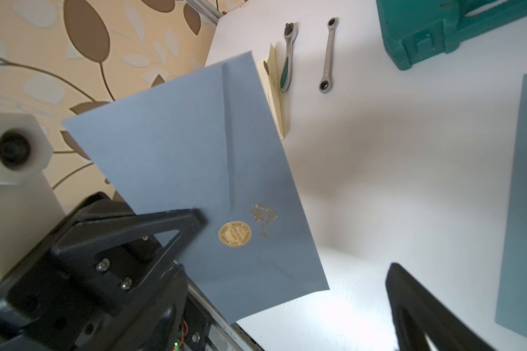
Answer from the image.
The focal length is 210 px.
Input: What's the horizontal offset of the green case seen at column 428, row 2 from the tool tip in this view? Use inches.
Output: Roughly 6.4 in to the right.
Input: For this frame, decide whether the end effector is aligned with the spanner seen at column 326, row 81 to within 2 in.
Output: no
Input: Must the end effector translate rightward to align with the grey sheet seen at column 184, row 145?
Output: no
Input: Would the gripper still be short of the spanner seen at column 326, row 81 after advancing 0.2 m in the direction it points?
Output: yes
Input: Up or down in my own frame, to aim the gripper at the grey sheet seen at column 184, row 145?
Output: Shift up.
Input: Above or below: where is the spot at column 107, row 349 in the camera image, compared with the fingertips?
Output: The spot at column 107, row 349 appears below the fingertips in the camera image.
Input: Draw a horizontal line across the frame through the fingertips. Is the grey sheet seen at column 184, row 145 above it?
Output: Yes.
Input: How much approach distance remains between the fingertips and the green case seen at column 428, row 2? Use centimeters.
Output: Roughly 22.8 cm.
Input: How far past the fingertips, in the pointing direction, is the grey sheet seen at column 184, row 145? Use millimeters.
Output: About 62 mm, forward only.
